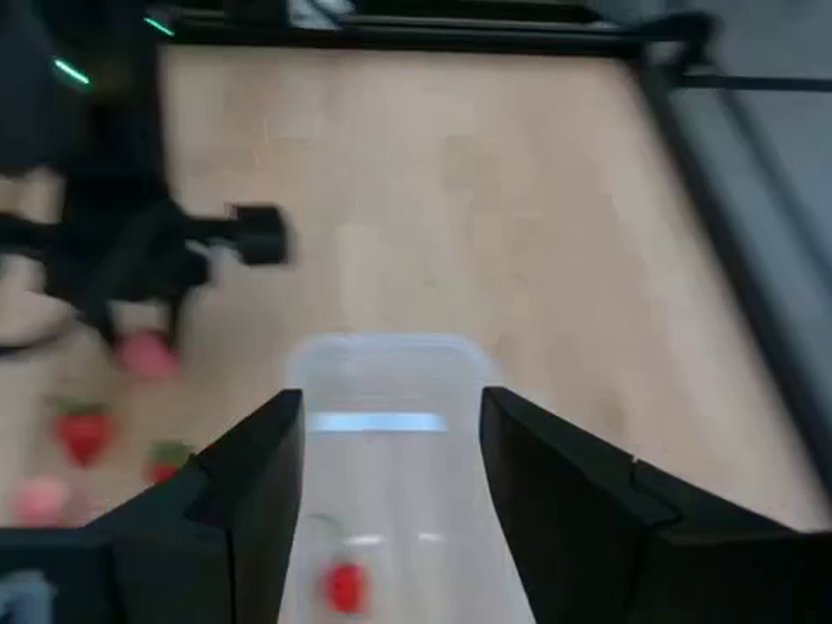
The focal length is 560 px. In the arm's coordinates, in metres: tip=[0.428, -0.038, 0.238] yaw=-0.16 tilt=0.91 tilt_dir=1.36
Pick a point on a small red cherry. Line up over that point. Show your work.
Small red cherry: at (344, 579)
Spot straight below the gripper: (327, 572)
Gap right in the image ~ 0.008 m
Gap up in the image ~ -0.006 m
Image right, in the arm's axes = (cos(yaw), sin(yaw)) = (cos(-0.16), sin(-0.16)) = (0.987, -0.159)
Image up, in the arm's axes = (-sin(yaw), cos(yaw)) = (0.159, 0.987)
Move = gap right * image right + gap up * image up = 0.008 * (0.987, -0.159) + (-0.006) * (0.159, 0.987) = (0.007, -0.007) m
Target = tip + move = (0.428, -0.038) + (0.007, -0.007) = (0.435, -0.045) m
Length of the move = sqrt(0.007**2 + (-0.007)**2) = 0.010 m
Lined up to begin with (within 0.02 m)? 0.010 < 0.02, so yes
